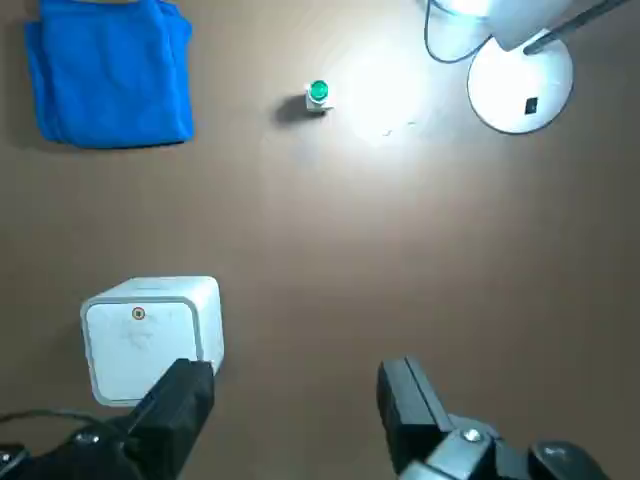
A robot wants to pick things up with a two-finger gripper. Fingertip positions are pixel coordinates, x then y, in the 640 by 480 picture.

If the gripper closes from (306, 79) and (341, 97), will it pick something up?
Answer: Yes

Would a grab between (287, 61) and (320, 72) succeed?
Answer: No

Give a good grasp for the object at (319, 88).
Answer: [[319, 115], [320, 76]]

